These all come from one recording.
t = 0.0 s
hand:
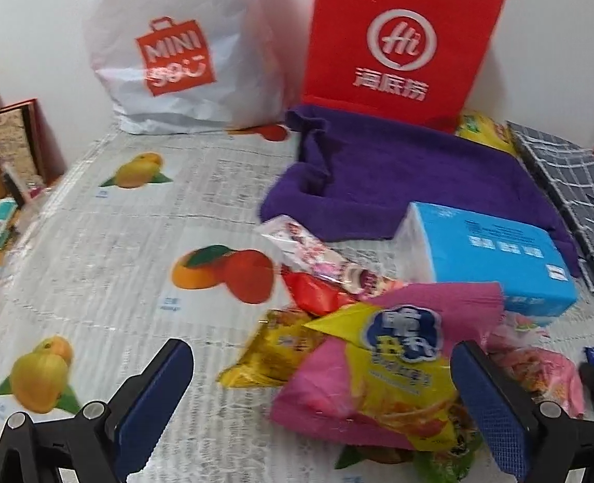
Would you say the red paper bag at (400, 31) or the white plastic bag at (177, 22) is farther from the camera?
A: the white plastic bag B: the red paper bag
B: the red paper bag
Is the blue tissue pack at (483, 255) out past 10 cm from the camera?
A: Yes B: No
A: Yes
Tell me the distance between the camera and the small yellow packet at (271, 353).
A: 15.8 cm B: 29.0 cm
A: 15.8 cm
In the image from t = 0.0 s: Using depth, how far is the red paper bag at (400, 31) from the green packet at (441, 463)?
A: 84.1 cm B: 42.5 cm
B: 42.5 cm
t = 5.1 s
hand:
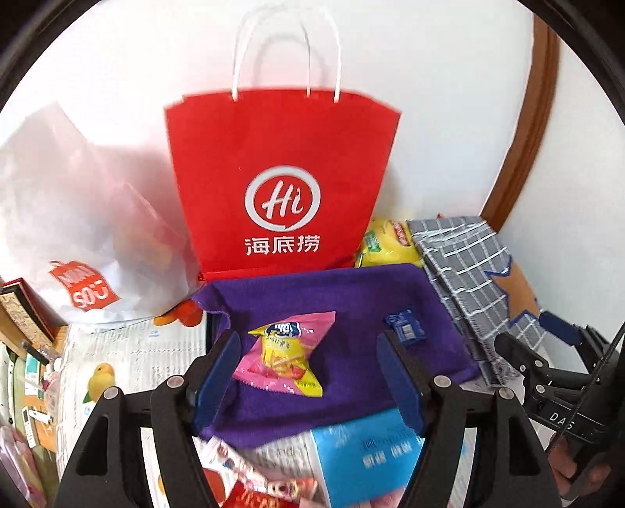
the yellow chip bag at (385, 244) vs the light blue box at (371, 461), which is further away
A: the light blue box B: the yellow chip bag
B: the yellow chip bag
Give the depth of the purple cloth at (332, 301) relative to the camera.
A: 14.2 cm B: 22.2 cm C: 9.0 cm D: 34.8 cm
D: 34.8 cm
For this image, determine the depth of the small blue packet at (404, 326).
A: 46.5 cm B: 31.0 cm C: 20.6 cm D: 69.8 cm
B: 31.0 cm
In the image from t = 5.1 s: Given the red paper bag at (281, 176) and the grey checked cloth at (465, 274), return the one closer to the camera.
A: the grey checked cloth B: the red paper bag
B: the red paper bag
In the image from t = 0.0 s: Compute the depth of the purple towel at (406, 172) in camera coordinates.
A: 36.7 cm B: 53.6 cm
A: 36.7 cm
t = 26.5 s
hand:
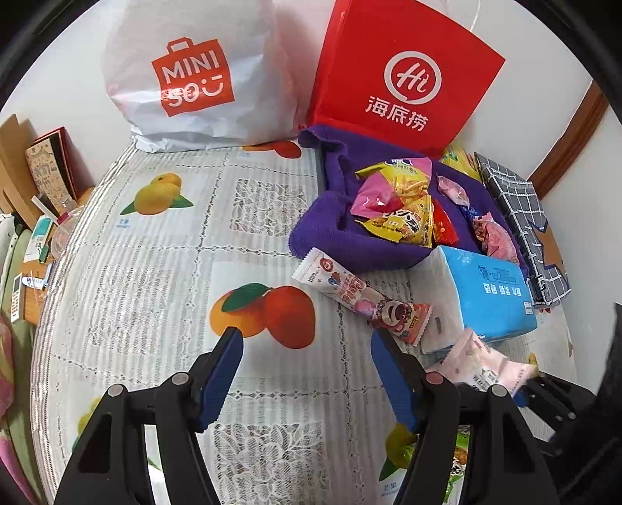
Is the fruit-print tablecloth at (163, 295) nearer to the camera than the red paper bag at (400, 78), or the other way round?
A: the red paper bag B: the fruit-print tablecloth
B: the fruit-print tablecloth
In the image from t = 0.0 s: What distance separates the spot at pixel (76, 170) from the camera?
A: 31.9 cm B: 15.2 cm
A: 31.9 cm
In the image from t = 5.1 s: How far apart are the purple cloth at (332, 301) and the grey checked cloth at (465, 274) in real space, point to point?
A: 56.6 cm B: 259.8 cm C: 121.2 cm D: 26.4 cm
D: 26.4 cm
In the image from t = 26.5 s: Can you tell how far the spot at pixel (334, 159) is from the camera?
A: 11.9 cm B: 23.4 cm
B: 23.4 cm
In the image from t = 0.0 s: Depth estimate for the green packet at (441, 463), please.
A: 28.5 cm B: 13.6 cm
B: 13.6 cm
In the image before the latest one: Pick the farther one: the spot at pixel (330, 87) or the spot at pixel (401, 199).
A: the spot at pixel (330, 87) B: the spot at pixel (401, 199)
B: the spot at pixel (401, 199)
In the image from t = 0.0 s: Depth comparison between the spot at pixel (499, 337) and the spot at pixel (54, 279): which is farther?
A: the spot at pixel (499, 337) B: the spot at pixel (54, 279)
B: the spot at pixel (54, 279)
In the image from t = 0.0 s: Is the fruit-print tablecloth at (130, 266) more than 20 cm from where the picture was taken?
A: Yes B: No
A: Yes
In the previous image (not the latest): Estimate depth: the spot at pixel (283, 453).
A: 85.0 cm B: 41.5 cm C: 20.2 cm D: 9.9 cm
C: 20.2 cm
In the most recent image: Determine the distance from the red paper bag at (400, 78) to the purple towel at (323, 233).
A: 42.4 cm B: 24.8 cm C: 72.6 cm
B: 24.8 cm
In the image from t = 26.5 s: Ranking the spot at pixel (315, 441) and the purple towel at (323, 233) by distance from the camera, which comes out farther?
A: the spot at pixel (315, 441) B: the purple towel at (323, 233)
B: the purple towel at (323, 233)
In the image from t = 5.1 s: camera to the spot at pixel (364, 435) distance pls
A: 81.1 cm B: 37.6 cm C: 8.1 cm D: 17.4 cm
D: 17.4 cm
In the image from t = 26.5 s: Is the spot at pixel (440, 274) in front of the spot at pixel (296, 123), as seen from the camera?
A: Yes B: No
A: Yes
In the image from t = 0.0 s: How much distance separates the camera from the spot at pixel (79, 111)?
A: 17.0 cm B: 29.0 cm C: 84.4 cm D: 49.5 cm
D: 49.5 cm
